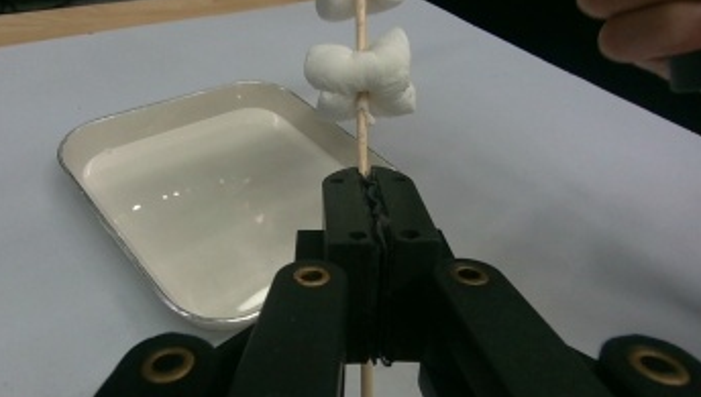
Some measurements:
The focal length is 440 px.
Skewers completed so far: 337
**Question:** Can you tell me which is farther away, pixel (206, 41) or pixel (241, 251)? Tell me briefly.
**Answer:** I'd go with pixel (206, 41).

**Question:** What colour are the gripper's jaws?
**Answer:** black

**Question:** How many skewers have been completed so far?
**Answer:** 337 skewers

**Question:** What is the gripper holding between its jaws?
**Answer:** a thin wooden stick

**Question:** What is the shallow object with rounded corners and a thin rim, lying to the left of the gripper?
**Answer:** a tray

